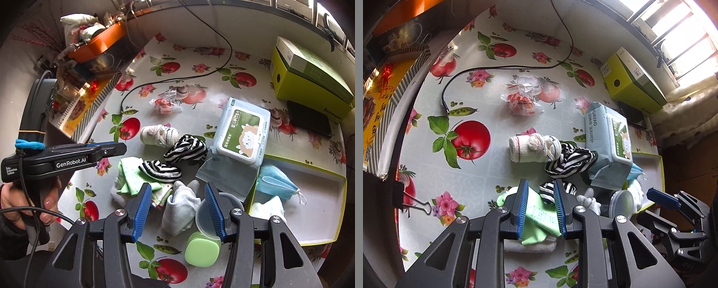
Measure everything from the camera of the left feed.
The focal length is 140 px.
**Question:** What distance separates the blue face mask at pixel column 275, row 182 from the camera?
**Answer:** approx. 18.6 cm

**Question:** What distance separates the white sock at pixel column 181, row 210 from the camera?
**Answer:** approx. 19.6 cm

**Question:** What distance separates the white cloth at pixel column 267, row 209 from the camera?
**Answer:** approx. 16.7 cm

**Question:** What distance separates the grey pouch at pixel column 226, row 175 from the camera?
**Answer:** approx. 20.5 cm

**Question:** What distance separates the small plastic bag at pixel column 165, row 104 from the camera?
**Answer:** approx. 30.4 cm

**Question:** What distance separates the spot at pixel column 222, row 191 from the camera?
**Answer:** approx. 20.9 cm

